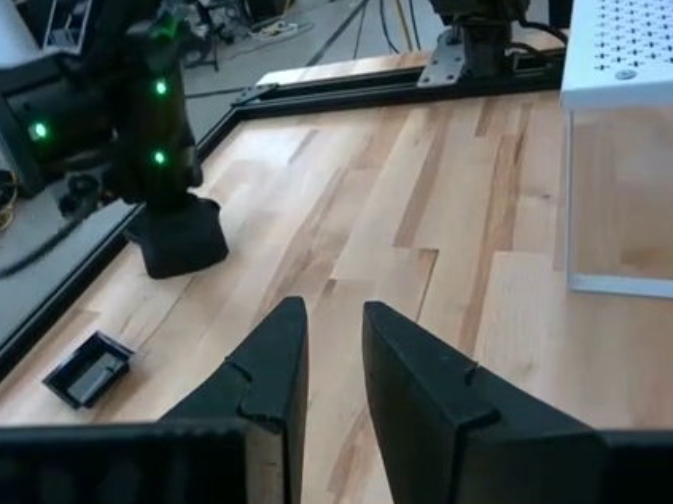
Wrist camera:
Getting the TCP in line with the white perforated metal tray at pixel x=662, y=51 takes 192 millimeters to the right and 53 millimeters up.
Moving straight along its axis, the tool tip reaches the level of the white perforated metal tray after 199 millimeters.
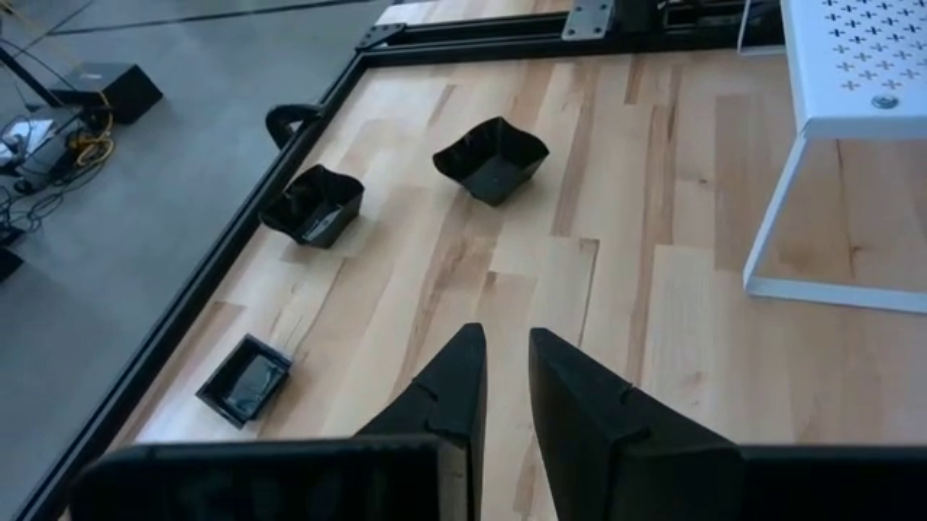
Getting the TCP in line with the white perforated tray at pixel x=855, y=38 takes 194 millimeters to the right and 84 millimeters up.
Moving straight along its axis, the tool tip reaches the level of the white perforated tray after 175 millimeters.
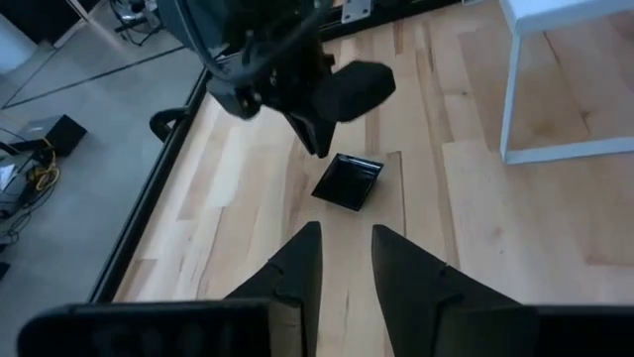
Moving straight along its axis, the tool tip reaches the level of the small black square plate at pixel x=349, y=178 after 245 millimeters.
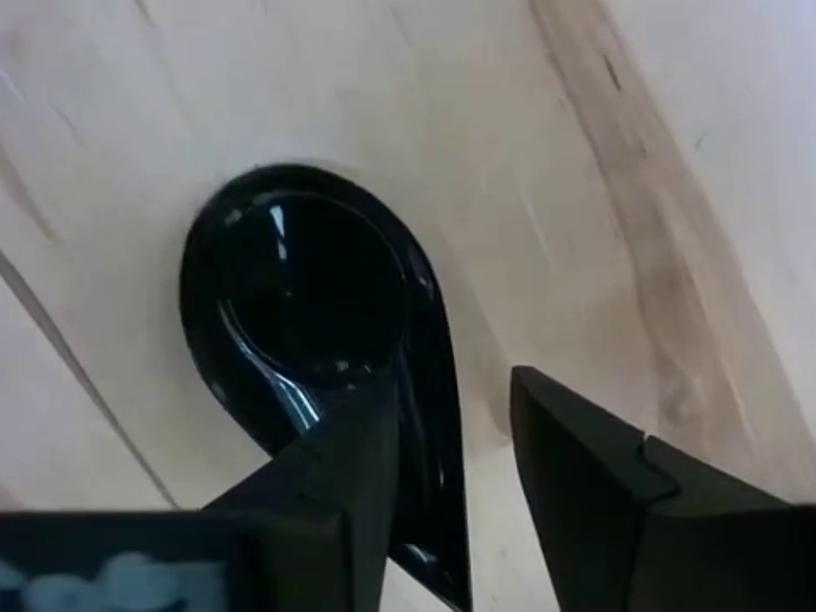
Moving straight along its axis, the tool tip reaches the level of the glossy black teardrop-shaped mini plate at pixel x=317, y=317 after 11 millimeters.
